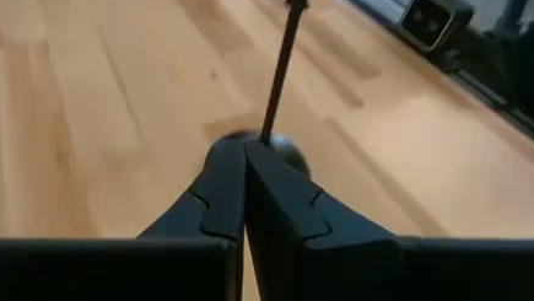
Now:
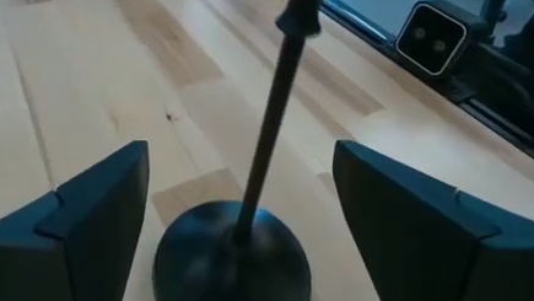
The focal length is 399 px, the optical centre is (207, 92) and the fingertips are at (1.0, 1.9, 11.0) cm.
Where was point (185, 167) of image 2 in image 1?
[226, 108]
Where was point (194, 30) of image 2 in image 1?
[232, 10]
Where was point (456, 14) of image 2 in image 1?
[446, 0]
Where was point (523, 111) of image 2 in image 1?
[501, 80]
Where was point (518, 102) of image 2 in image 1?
[497, 74]
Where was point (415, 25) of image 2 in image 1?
[414, 9]
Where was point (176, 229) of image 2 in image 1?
[218, 143]
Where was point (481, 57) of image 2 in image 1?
[468, 36]
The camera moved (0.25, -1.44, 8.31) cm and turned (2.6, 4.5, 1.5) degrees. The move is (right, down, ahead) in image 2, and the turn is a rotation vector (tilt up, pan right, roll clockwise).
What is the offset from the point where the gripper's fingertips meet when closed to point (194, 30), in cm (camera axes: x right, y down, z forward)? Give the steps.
Same point in image 1: (232, 10)
Lens distortion: small
Without the rotation = (232, 10) rotated by (-2.6, -4.5, -1.5) degrees = (199, 29)
Disparity in x = 199 - 194 = 5 px, too small to triangulate
Estimated depth: about 34.0 cm
Right of the camera = (x - centre x) * depth / focal length = (194 - 207) * 34.0 / 399 = -1.1 cm
Down from the camera = (y - centre y) * depth / focal length = (30 - 92) * 34.0 / 399 = -5.3 cm
Offset = (right, down, depth) - fingertips = (-1.1, -5.3, 34.0) - (1.0, 1.9, 11.0) = (-2.1, -7.2, 23.0) cm
Between the fingers? no
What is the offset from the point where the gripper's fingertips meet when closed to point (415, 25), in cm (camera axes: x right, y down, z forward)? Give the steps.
Same point in image 1: (414, 9)
Lens distortion: small
Without the rotation = (414, 9) rotated by (-2.6, -4.5, -1.5) degrees = (372, 26)
Disparity in x = 372 - 415 = -43 px
Pixels from centre = 372 - 207 = 165 px
Depth = (focal length * move right - pixels from centre * move ahead) / disparity = (399 * 0.25 - 165 * 8.31) / (-43) = (99.75 - 1371.15) / (-43) = -1271.4 / (-43) = 29.6 cm
Right of the camera = (x - centre x) * depth / focal length = (415 - 207) * 29.6 / 399 = 15.4 cm
Down from the camera = (y - centre y) * depth / focal length = (25 - 92) * 29.6 / 399 = -5.0 cm
Offset = (right, down, depth) - fingertips = (15.4, -5.0, 29.6) - (1.0, 1.9, 11.0) = (14.4, -6.9, 18.6) cm
Between the fingers? no
